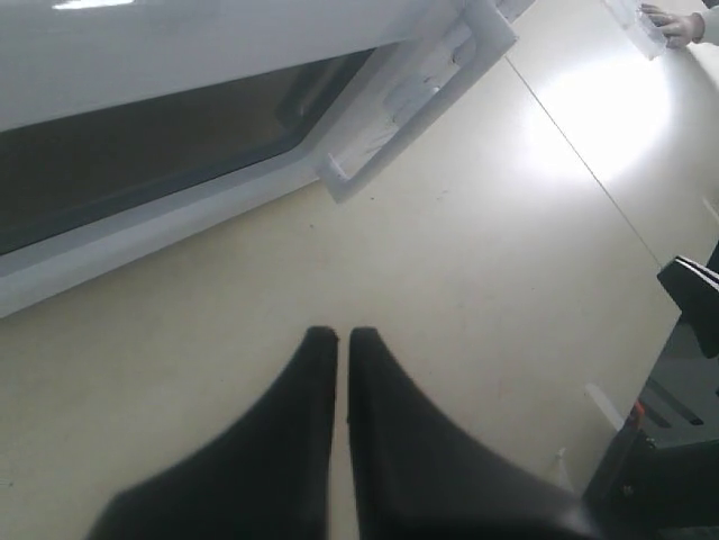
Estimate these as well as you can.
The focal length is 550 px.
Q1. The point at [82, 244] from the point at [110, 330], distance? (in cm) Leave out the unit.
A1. 6.9

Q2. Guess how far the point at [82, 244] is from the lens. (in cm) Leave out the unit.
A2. 31.9

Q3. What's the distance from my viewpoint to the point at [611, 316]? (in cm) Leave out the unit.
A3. 64.4

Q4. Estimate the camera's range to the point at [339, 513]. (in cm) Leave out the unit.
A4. 38.3

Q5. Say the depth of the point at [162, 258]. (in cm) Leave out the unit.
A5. 39.8

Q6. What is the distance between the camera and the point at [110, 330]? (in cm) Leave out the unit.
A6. 36.0

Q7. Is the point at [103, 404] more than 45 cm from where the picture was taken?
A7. No

